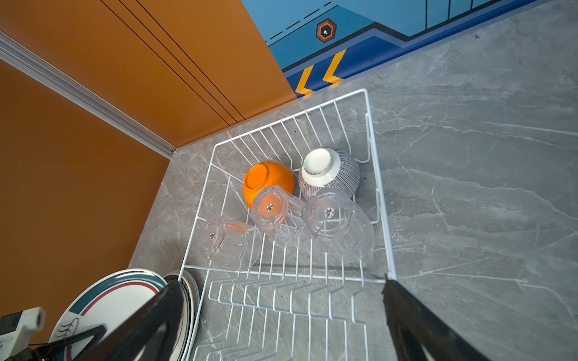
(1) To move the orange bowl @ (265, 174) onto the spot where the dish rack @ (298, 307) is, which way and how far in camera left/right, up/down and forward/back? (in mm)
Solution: right: 57; down: 204; back: 56
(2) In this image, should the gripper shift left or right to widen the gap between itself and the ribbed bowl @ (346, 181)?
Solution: left
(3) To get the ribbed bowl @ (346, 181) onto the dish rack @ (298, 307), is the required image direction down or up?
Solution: down
